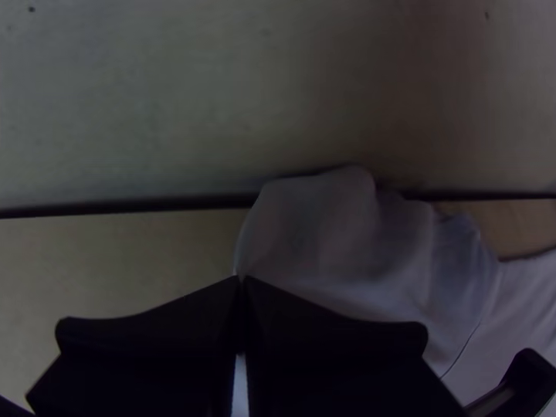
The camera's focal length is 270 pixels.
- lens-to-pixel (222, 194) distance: 188 mm
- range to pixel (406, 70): 108 mm
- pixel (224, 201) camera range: 194 mm
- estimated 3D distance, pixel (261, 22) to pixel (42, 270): 211 mm
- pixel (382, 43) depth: 95 mm
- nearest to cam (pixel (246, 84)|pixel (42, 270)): pixel (246, 84)
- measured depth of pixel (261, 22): 83 mm
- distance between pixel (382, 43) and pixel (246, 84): 65 mm
